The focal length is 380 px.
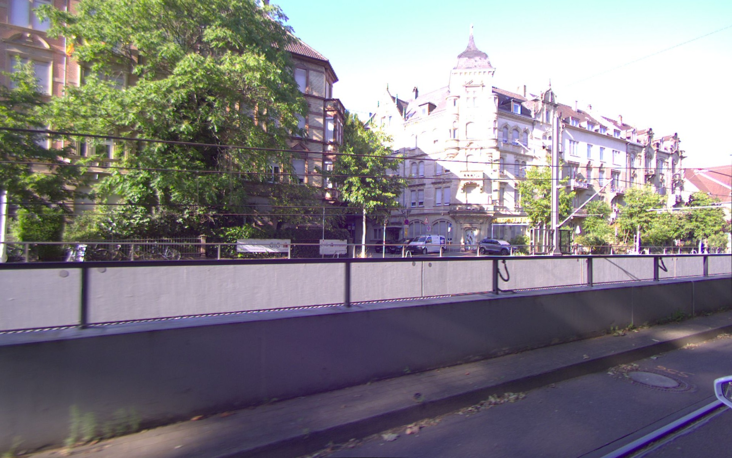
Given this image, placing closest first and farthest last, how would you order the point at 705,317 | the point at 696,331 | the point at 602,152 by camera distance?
the point at 696,331, the point at 705,317, the point at 602,152

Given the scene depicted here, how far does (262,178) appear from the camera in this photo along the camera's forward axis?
1011 inches

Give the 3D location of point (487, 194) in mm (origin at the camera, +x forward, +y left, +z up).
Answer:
(42361, -13328, 3989)

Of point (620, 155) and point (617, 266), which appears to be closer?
point (617, 266)

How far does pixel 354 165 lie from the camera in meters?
21.5

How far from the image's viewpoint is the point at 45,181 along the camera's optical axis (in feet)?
49.0

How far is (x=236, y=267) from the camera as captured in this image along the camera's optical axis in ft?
34.4

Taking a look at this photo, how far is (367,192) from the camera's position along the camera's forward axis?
22.4 metres

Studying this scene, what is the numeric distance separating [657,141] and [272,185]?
6742 centimetres

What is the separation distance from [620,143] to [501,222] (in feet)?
93.4

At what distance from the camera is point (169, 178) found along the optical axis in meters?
18.9

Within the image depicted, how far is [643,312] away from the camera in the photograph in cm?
613

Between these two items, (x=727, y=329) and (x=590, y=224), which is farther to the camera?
(x=590, y=224)

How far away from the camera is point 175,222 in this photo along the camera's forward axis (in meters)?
21.4

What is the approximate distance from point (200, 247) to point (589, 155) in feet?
172

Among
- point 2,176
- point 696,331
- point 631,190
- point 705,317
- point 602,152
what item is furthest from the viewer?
point 602,152

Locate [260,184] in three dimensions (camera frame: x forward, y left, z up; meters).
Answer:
(29.57, 8.48, 3.60)

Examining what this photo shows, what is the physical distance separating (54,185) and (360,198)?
45.4 ft

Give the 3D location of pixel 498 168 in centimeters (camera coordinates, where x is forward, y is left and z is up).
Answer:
(4420, -1523, 716)

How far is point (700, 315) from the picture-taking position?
6.62 meters

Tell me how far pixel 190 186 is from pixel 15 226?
8010mm

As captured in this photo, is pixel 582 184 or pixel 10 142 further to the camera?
pixel 582 184

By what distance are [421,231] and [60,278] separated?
112ft
